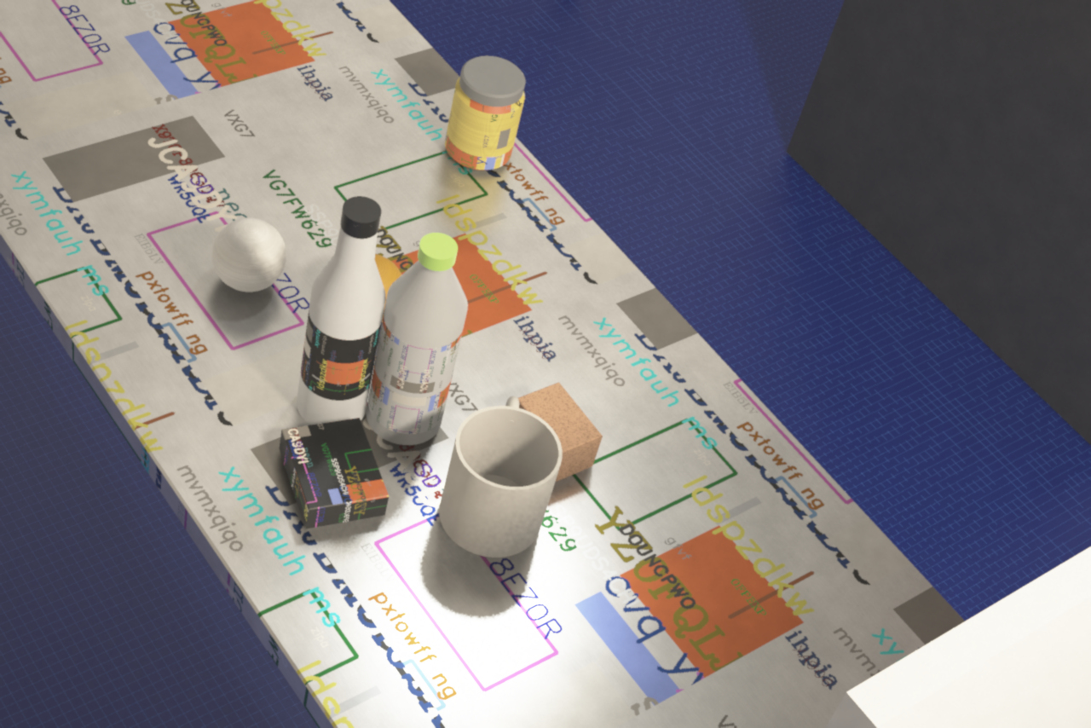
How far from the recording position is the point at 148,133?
5.587ft

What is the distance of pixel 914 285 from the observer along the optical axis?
10.468ft

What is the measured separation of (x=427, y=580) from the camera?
4.633ft

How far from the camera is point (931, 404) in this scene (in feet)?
9.814

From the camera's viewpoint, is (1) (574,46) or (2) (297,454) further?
(1) (574,46)

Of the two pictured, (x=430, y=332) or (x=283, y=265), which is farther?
(x=283, y=265)

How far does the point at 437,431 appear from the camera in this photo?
1.519 m

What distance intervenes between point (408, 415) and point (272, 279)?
19.6 cm

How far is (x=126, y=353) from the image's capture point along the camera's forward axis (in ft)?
4.959

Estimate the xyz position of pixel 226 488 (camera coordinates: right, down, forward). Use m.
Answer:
(-0.261, 0.101, 1.436)

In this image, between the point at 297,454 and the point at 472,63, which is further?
the point at 472,63

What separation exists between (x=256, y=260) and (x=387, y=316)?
0.186 metres

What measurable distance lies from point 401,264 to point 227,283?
0.565ft

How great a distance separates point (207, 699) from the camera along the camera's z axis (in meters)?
2.349

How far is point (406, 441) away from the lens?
4.917 feet

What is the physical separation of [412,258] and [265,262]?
0.165 m

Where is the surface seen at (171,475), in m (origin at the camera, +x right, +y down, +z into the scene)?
(-0.305, 0.091, 1.434)
